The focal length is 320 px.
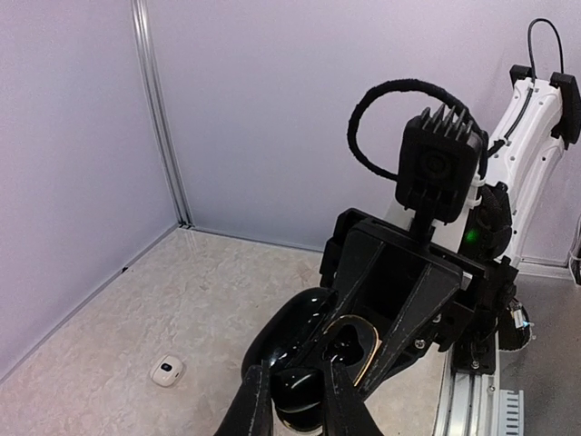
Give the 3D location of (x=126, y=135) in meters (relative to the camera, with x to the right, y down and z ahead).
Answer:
(-0.408, -0.205, 0.706)

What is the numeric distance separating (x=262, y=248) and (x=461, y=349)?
0.474 meters

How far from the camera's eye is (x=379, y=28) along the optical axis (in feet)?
1.618

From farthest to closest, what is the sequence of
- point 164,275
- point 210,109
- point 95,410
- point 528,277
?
point 210,109, point 164,275, point 528,277, point 95,410

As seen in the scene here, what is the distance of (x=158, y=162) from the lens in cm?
81.6

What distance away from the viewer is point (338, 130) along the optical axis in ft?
2.050

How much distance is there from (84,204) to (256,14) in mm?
556

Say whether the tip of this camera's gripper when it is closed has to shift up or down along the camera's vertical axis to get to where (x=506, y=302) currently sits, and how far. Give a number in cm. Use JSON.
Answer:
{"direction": "down", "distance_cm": 6.1}

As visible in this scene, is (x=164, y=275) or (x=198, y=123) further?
(x=198, y=123)

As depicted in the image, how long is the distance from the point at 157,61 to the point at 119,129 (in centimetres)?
20.4

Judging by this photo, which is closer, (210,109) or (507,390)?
(507,390)

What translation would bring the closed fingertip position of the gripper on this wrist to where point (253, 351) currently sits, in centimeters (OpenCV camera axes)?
(-1.5, -0.3, 1.4)

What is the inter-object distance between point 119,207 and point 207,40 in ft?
1.477

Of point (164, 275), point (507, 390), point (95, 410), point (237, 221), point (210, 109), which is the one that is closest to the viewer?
point (507, 390)

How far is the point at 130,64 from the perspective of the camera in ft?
2.193

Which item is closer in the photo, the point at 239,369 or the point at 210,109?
the point at 239,369

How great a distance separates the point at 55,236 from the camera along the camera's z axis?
1.827ft

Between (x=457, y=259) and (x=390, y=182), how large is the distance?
0.486 m

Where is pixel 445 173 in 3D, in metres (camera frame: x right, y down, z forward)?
(0.068, -0.020, 0.130)

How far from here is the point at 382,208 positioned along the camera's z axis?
0.668m

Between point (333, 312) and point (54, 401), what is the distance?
55.6 centimetres

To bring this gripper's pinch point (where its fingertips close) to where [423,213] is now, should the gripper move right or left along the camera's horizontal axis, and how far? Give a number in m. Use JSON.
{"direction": "right", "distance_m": 0.063}

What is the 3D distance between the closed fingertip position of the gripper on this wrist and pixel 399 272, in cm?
9.4

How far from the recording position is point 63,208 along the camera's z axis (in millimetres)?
569

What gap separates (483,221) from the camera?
0.830 ft

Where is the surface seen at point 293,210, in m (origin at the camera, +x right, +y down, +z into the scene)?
(0.005, -0.020, 0.765)

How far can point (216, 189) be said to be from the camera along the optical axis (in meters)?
0.836
